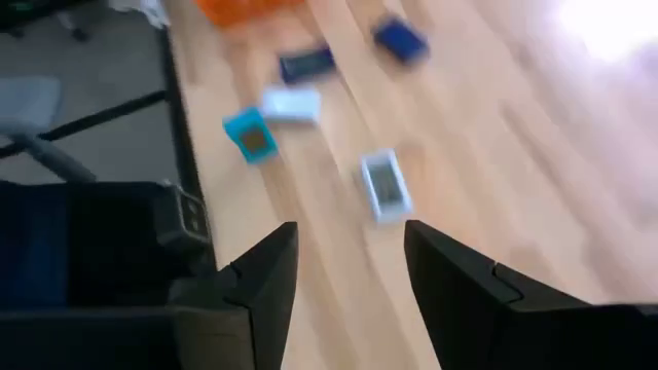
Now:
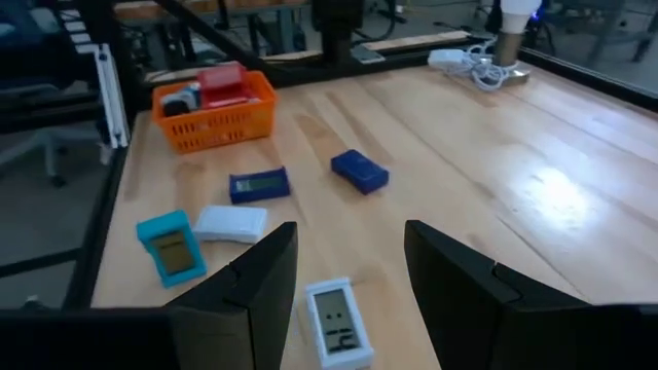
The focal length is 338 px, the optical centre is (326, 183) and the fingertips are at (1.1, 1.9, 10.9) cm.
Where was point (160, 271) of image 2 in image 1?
[245, 155]
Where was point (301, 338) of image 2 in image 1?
[358, 195]
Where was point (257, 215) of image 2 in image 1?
[312, 98]
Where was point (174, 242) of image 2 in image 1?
[253, 134]
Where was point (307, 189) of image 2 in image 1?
[352, 65]
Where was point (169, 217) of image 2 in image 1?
[247, 117]
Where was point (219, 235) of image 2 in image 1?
[284, 120]
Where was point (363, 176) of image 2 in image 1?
[406, 51]
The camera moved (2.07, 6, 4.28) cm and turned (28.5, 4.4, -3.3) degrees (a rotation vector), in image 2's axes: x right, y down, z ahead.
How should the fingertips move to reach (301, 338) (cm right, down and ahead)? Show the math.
Same point in image 1: (358, 195)
Lens distortion: small
With the camera's turn undone = (358, 195) rotated by (-28.5, -4.4, 3.3) degrees = (328, 383)
Parallax in y = 383 - 338 = 45 px
Pixels from centre = 383 - 183 = 200 px
Depth = (focal length × move down - pixels from centre × move ahead) / parallax = (338 × 6 - 200 × 4.28) / 45 = (2028 - 856) / 45 = 1172 / 45 = 26.0 cm
Right of the camera = (x - centre x) × depth / focal length = (301 - 326) × 26.0 / 338 = -1.9 cm
Down from the camera = (y - centre y) × depth / focal length = (338 - 183) × 26.0 / 338 = 11.9 cm
Offset = (right, down, depth) - fingertips = (-1.9, 11.9, 26.0) - (1.1, 1.9, 10.9) = (-3.0, 10.0, 15.1) cm
Is that point where the fingertips would close? no
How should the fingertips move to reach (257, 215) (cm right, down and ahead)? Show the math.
Same point in image 1: (312, 98)
Lens distortion: small
With the camera's turn undone = (312, 98) rotated by (-28.5, -4.4, 3.3) degrees = (285, 268)
Parallax in y = 268 - 215 = 53 px
Pixels from centre = 268 - 183 = 85 px
Depth = (focal length × move down - pixels from centre × move ahead) / parallax = (338 × 6 - 85 × 4.28) / 53 = (2028 - 363.8) / 53 = 1664.2 / 53 = 31.4 cm
Right of the camera = (x - centre x) × depth / focal length = (257 - 326) × 31.4 / 338 = -6.4 cm
Down from the camera = (y - centre y) × depth / focal length = (215 - 183) × 31.4 / 338 = 3.0 cm
Offset = (right, down, depth) - fingertips = (-6.4, 3.0, 31.4) - (1.1, 1.9, 10.9) = (-7.5, 1.1, 20.5) cm
Is that point where the fingertips would close? no
